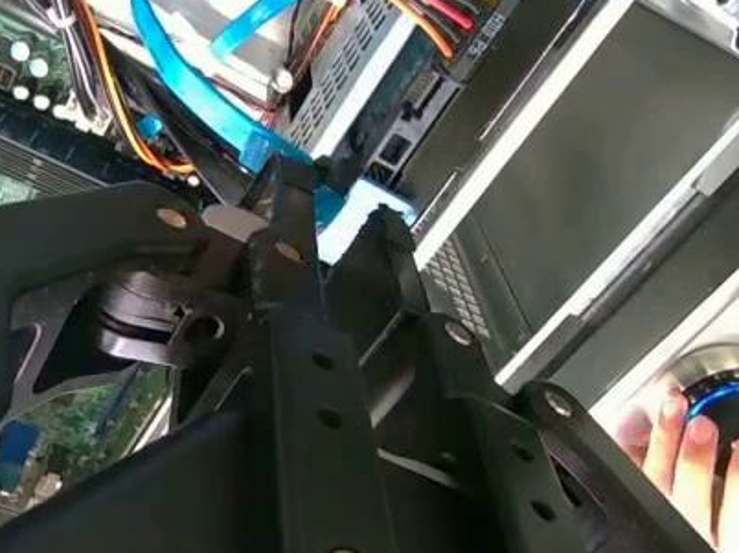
> i need the depth for the point at <548, 169>
[centimeters] Reply in plain English.
The distance between the lens and the point at <548, 169> is 29.0cm.
> If you measured straight from the point at <239, 8> to the point at <649, 63> with a ruler, what would you get? [centimeters] Reply in plain English.
The 3D distance between the point at <239, 8> and the point at <649, 63> comes to 16.7cm.
> How far is the point at <649, 63> beyond the point at <284, 423> as seen from the camera? [centimeters] Reply in plain English.
Relative to the point at <284, 423>, the point at <649, 63> is further back by 18.0cm.
> How far back from the lens is the point at <239, 8>? [centimeters] Reply in plain English.
The point at <239, 8> lies at roughly 31.2cm from the camera.
> What's the distance from my viewpoint to the point at <565, 447>? [centimeters] Reply in plain English.
Relative to the camera, the point at <565, 447> sits at a depth of 11.3cm.
> What's the depth of the point at <585, 316> in this frame? [centimeters] Reply in plain English.
The distance from the camera to the point at <585, 316> is 21.0cm.
